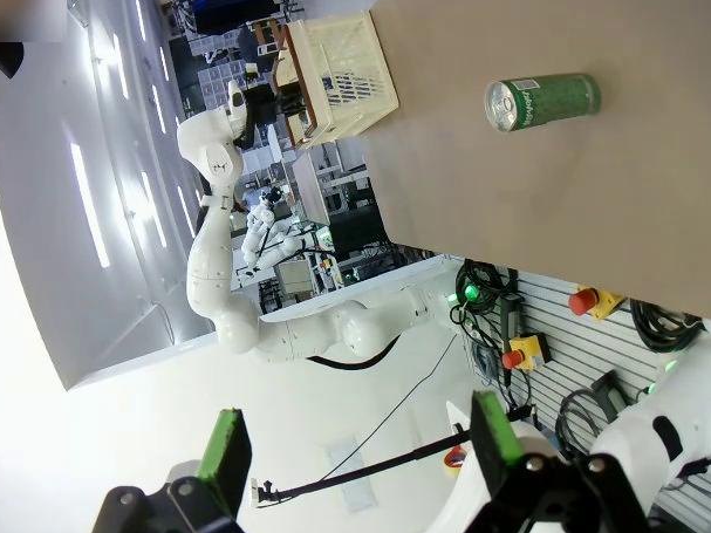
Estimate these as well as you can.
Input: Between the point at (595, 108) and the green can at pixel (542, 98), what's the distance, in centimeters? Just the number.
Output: 9.7
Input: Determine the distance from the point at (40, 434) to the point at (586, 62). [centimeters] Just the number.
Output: 225.7
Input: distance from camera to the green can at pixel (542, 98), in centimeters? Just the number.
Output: 37.7
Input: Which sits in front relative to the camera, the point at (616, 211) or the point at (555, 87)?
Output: point at (555, 87)
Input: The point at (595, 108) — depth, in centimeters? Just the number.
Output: 41.4
